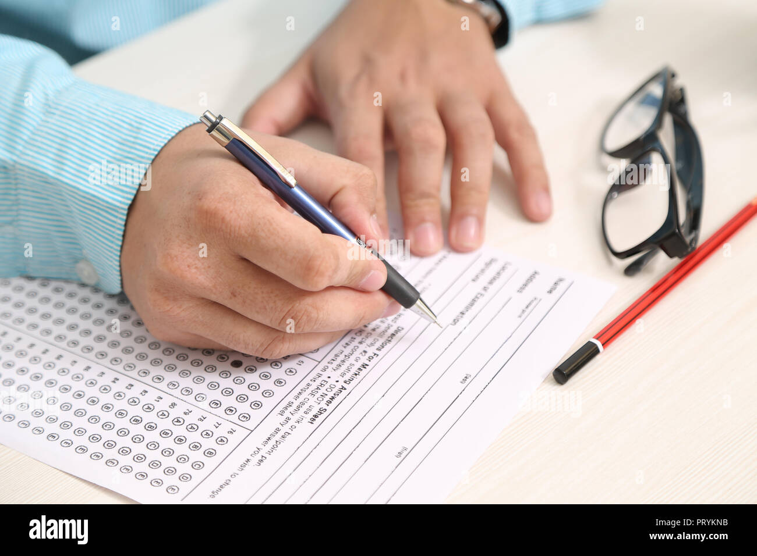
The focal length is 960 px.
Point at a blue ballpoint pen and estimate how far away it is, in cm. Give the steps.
Location: (304, 201)
Edges: (204, 113), (441, 326)
Size in the image = sqrt((441 - 204)^2 + (326 - 113)^2) = 319 px
Physical size: about 13.3 cm
Depth = focal length * physical size / size in the image = 960 * 13.3 / 319 = 40.0 cm
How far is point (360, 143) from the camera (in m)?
0.515
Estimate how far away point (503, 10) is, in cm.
61.1
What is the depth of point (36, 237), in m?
0.462
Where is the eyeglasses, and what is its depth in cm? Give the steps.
Location: (653, 176)
Edges: (636, 273), (658, 72)
Size in the image = sqrt((658 - 636)^2 + (273 - 72)^2) = 202 px
Physical size: about 10.6 cm
Depth = focal length * physical size / size in the image = 960 * 10.6 / 202 = 50.4 cm
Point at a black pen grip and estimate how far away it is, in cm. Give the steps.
Location: (398, 285)
Edges: (371, 249), (413, 305)
Size in the image = sqrt((413 - 371)^2 + (305 - 249)^2) = 70 px
Physical size: about 3.0 cm
Depth = focal length * physical size / size in the image = 960 * 3.0 / 70 = 41.1 cm
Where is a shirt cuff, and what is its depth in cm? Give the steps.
Location: (87, 178)
Edges: (50, 277), (119, 92)
Size in the image = sqrt((119 - 50)^2 + (277 - 92)^2) = 197 px
Physical size: about 9.3 cm
Depth = focal length * physical size / size in the image = 960 * 9.3 / 197 = 45.3 cm
